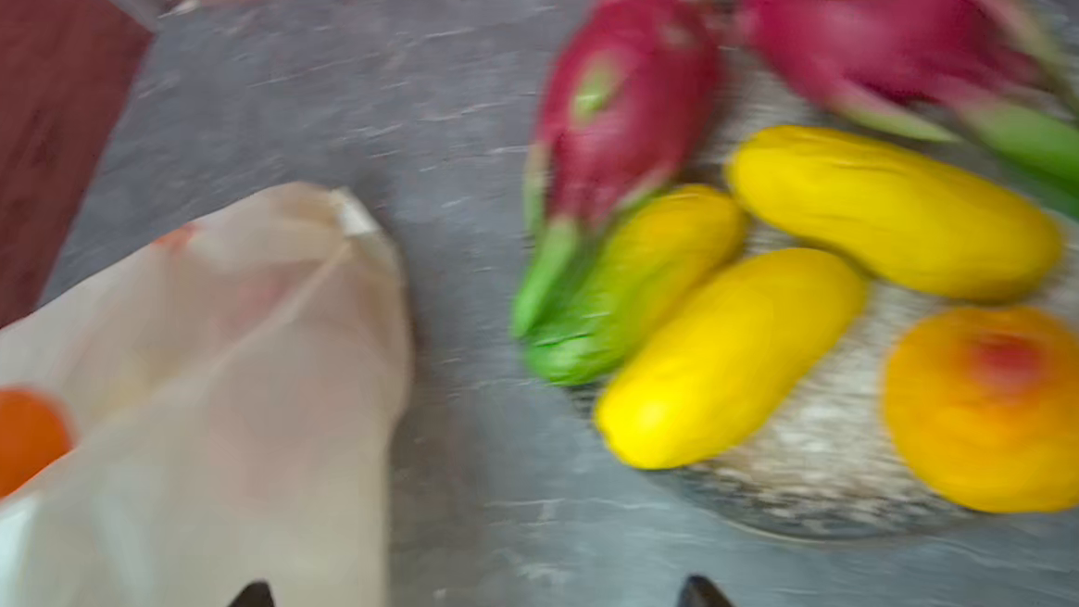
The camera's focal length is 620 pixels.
Turning the photo upside down by flipping it top to bottom, on which side would the yellow fruit at [713, 371] appear, right or left?
Answer:
right
A guess about which side of the orange fruit at [4, 436] the yellow fruit at [713, 371] is on turned out incorrect. Which side was guessed, right or left?
Answer:
left
Which vertical edge of the frame is the closest one to the orange fruit at [4, 436], left or right?
Answer:
left
